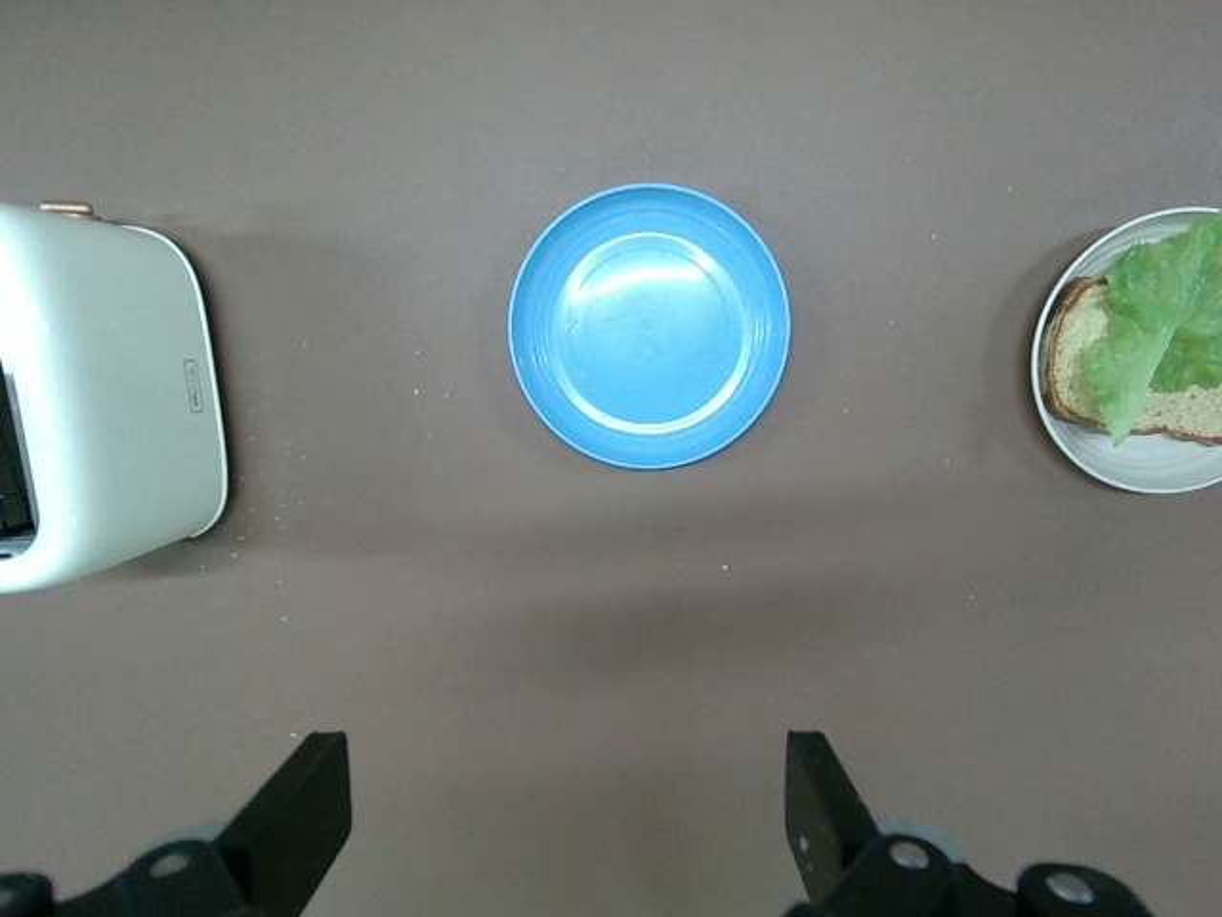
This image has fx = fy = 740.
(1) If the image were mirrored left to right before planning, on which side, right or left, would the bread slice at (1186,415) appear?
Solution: left
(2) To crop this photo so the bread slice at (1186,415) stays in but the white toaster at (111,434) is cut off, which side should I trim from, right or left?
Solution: left
